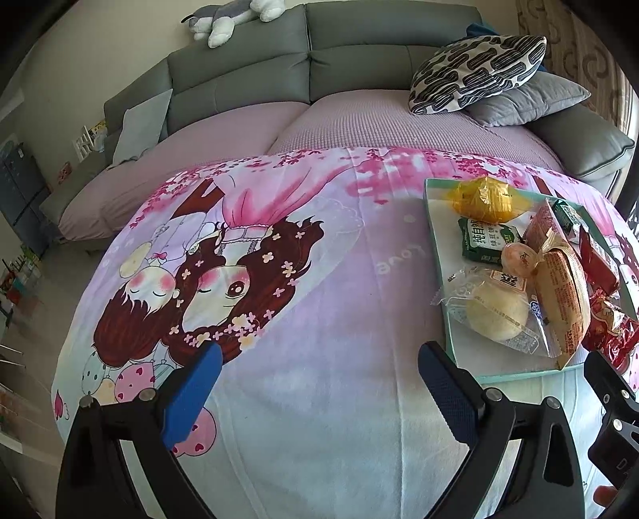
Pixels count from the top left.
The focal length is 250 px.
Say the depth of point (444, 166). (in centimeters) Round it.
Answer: The depth is 32 cm.
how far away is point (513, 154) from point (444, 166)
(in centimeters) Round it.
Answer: Best guess: 22 cm.
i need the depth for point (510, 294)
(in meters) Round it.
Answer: That's 0.13 m.
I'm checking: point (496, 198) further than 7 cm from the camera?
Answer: Yes
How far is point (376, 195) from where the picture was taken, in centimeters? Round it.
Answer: It's roughly 30 cm from the lens.
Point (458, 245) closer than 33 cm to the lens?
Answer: Yes
